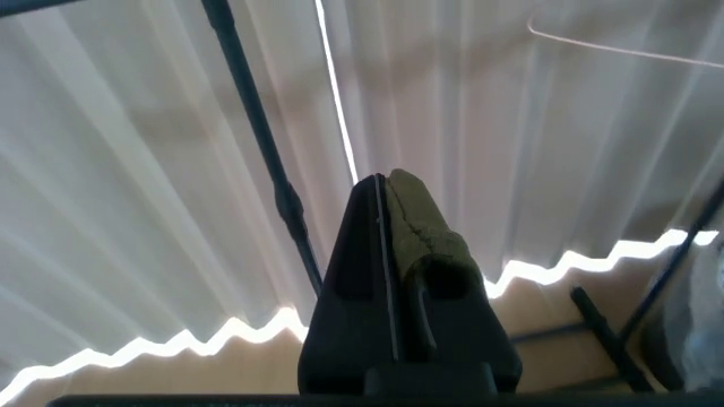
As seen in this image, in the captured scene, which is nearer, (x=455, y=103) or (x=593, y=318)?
(x=455, y=103)

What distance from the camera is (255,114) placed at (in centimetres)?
38.1

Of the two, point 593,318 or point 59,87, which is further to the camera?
point 593,318

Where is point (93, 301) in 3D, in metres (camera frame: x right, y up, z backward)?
(-0.759, -0.283, -1.037)

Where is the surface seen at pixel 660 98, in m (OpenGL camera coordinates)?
(0.683, 0.235, -0.821)

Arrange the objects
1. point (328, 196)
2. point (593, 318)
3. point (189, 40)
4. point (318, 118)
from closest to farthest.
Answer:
point (189, 40) < point (318, 118) < point (328, 196) < point (593, 318)

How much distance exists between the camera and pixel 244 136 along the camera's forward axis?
0.718 meters

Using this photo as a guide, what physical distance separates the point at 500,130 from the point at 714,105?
53.1 centimetres

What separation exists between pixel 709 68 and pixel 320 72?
83.9 cm

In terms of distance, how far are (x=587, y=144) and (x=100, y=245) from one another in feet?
3.950

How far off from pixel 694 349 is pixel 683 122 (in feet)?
1.762

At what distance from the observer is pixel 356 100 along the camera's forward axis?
700mm

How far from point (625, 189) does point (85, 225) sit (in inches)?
54.30

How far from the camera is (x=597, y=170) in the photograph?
93.9 cm

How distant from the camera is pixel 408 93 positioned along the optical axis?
28.40 inches

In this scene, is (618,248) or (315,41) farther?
(618,248)

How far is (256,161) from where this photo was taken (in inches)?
30.02

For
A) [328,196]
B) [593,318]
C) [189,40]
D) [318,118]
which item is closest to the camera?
[189,40]

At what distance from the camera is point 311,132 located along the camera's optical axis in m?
0.747

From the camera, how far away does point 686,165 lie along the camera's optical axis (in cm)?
98.0

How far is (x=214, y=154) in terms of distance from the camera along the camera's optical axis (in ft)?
2.477

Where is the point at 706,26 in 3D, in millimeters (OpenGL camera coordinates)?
(688, 348, -720)

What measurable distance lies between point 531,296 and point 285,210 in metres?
1.007
